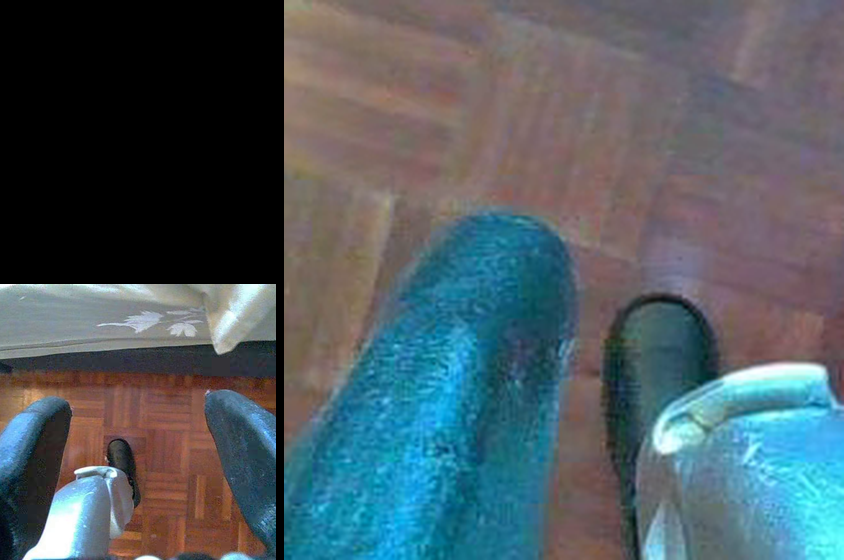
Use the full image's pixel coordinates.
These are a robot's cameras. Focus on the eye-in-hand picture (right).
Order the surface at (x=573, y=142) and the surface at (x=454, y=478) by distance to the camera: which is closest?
The surface at (x=454, y=478).
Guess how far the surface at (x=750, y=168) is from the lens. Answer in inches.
About 25.5 inches.
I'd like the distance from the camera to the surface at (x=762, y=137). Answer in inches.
About 25.3 inches.
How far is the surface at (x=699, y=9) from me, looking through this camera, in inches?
About 24.9 inches.
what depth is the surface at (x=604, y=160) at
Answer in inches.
About 25.7 inches.
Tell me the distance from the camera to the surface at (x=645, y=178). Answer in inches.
About 25.7 inches.
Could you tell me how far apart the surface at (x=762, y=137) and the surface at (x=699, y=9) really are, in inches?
About 3.6 inches.
